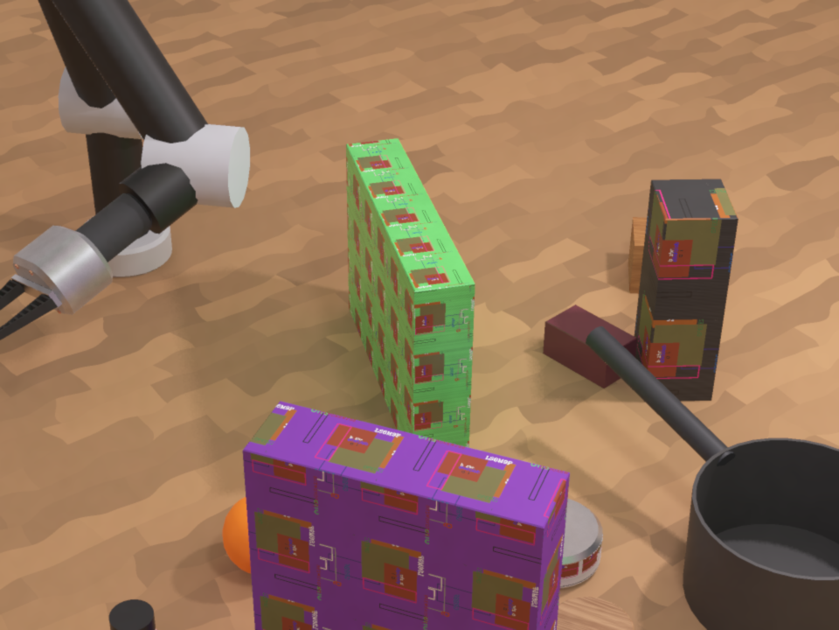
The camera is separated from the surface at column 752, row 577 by 116 cm.
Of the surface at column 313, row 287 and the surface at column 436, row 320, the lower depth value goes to the surface at column 436, row 320.
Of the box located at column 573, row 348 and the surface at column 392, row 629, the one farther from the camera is the box located at column 573, row 348.
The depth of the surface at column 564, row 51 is 215 cm.
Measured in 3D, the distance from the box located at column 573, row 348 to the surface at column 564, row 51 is 77 cm.
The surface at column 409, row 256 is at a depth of 132 cm.
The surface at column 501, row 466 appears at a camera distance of 97 cm.
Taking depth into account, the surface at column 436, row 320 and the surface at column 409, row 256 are 6 cm apart.
